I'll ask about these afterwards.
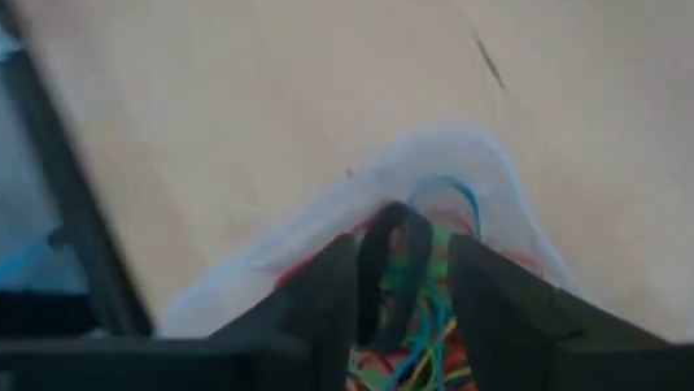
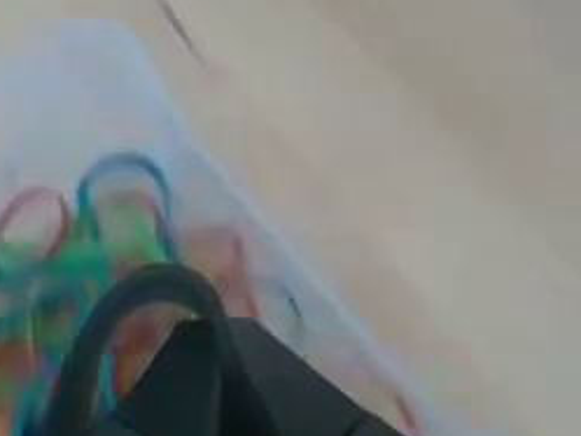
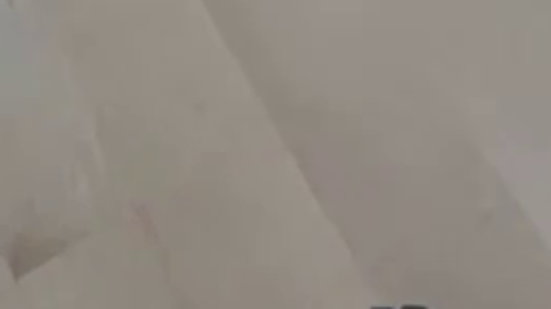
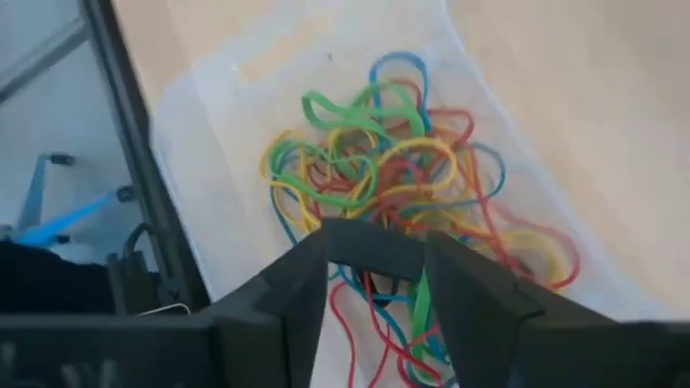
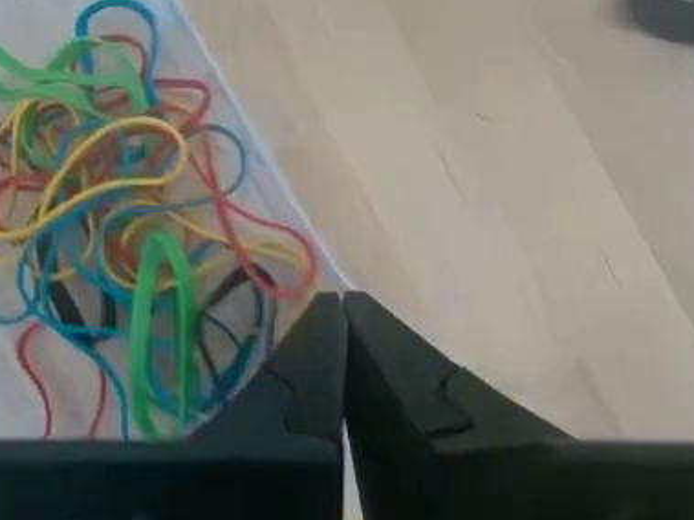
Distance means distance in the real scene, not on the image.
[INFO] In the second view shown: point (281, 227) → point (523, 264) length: 8 cm.
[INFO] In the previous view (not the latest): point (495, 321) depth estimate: 7 cm.
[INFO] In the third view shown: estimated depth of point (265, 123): 21 cm.
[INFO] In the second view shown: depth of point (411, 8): 31 cm.
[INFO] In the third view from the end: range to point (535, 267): 18 cm.
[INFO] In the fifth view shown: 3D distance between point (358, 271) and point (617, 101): 13 cm.
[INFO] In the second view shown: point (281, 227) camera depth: 28 cm.
